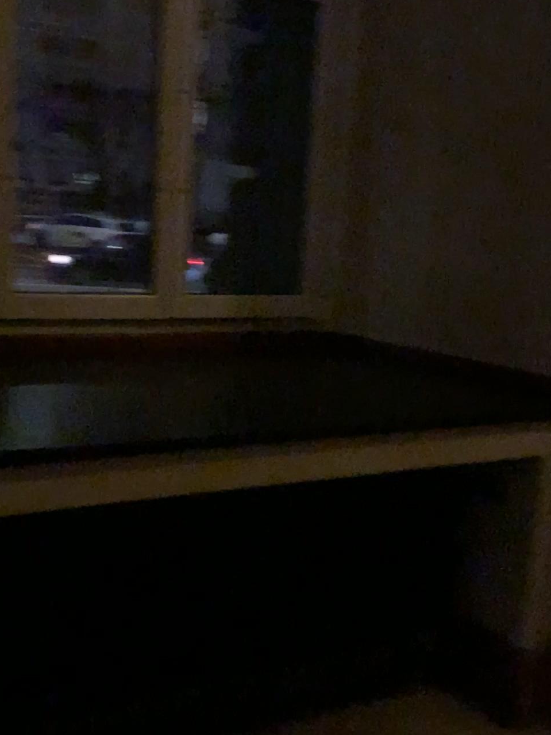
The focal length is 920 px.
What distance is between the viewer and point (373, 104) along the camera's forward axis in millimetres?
2951

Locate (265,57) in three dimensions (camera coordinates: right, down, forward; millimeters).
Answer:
(-35, -1053, 3126)

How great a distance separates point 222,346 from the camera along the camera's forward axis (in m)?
3.02

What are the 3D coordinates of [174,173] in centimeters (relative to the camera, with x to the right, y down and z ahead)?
(-31, -59, 282)

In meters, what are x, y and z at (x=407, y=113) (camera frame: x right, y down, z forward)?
(0.41, -0.79, 2.85)

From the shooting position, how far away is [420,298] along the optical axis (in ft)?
9.39

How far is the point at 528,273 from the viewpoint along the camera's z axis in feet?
8.44

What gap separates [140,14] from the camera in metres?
2.71

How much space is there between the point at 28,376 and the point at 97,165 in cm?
74

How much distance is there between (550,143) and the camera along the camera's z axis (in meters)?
2.49

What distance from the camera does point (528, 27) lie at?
252 centimetres

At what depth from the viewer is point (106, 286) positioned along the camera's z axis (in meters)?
2.86

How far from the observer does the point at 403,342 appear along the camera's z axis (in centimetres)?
292

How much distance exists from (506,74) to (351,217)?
688 millimetres
